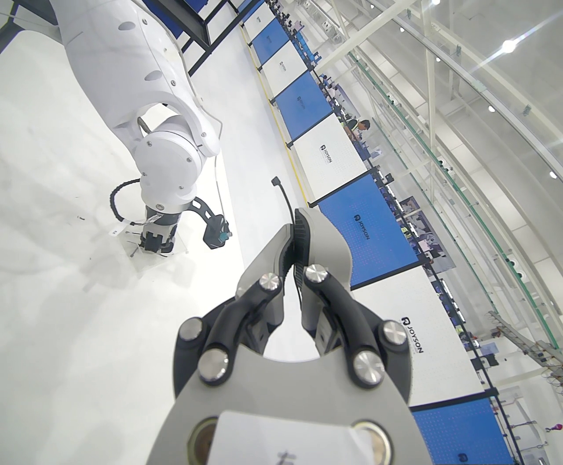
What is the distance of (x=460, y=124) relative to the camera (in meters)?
4.574

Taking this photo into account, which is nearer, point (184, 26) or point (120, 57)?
point (120, 57)

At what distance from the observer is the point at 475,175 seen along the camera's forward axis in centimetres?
449.2

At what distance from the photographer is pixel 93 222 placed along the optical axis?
36.7cm

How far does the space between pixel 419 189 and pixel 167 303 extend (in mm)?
5693

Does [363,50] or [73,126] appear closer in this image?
[73,126]

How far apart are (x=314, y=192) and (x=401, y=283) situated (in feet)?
6.662

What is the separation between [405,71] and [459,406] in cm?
637.1

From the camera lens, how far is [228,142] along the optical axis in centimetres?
257.0

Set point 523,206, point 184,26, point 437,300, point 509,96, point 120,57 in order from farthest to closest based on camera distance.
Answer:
point 523,206, point 509,96, point 437,300, point 184,26, point 120,57

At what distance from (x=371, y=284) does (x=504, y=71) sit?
430.8cm

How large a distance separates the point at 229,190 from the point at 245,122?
5.775 feet

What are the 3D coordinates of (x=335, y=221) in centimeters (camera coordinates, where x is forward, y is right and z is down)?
(345.8, 80.4, -6.1)

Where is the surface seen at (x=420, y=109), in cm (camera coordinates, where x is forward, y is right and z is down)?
(498.3, 323.1, -281.2)

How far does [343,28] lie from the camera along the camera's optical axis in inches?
193.89

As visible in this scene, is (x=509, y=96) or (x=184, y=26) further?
(x=509, y=96)

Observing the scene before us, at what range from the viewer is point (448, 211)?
4655mm

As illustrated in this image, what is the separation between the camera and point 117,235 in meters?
0.392

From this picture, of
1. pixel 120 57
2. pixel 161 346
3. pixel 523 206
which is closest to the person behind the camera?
pixel 120 57

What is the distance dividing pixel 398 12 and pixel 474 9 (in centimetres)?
139.0

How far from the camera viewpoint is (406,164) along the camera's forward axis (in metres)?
5.049

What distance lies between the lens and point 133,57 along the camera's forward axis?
20.4cm

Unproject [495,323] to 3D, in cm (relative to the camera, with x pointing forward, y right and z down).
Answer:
(386.1, 402.7, 189.0)
